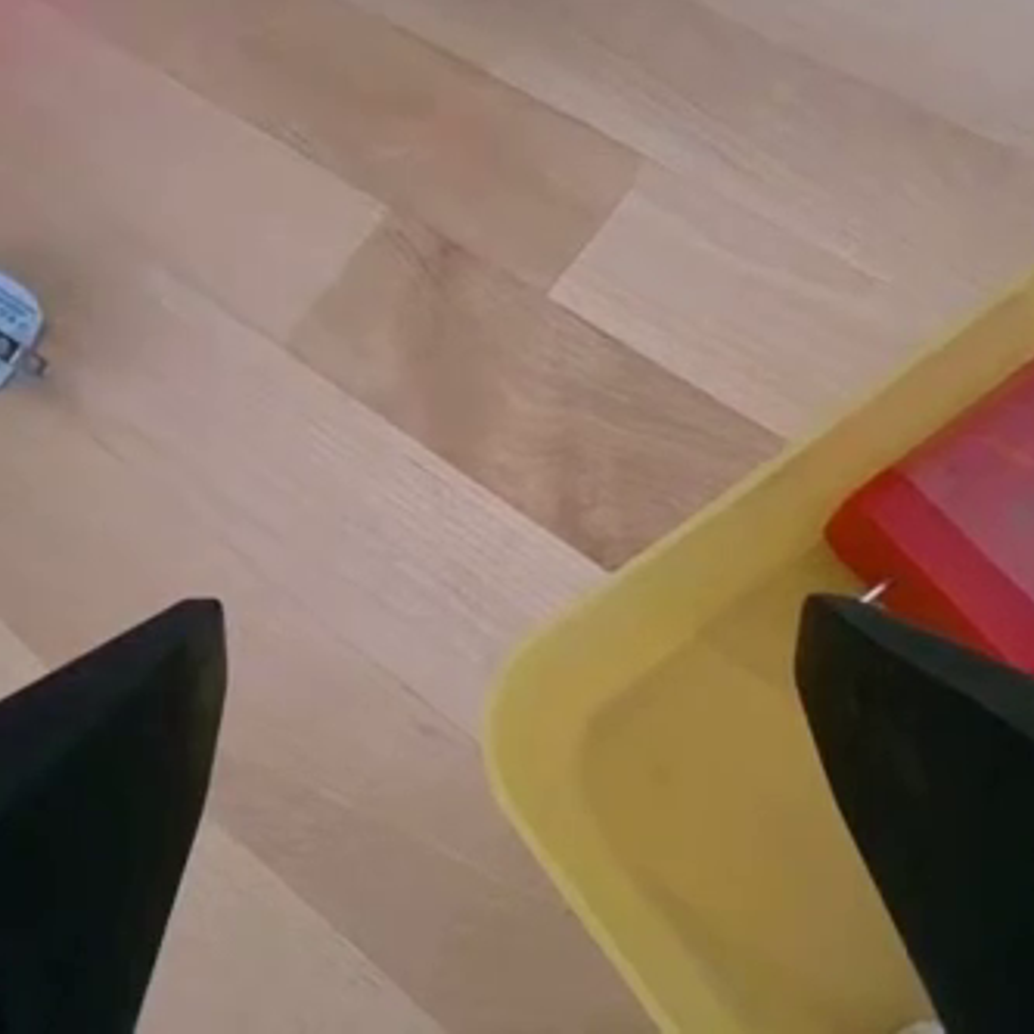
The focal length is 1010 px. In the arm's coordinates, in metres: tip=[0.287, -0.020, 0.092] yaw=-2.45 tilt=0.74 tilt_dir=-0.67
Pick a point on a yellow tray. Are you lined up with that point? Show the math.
Yellow tray: at (687, 690)
Where the gripper would land if it went straight down: (582, 747)
Error right in the image ≈ 0.022 m
Error up in the image ≈ 0.011 m
Image right, in the arm's axes = (cos(yaw), sin(yaw)) = (cos(-2.45), sin(-2.45)) = (-0.770, -0.638)
Image up, in the arm's axes = (-sin(yaw), cos(yaw)) = (0.638, -0.770)
Move = error right × image right + error up × image up = 0.022 × (-0.770, -0.638) + 0.011 × (0.638, -0.770) = (-0.010, -0.023) m
Target = tip + move = (0.287, -0.020) + (-0.010, -0.023) = (0.277, -0.043) m
Length of the move = √((-0.010)² + (-0.023)²) = 0.025 m
Lined up (within 0.02 m)? 0.025 ≥ 0.02, so no
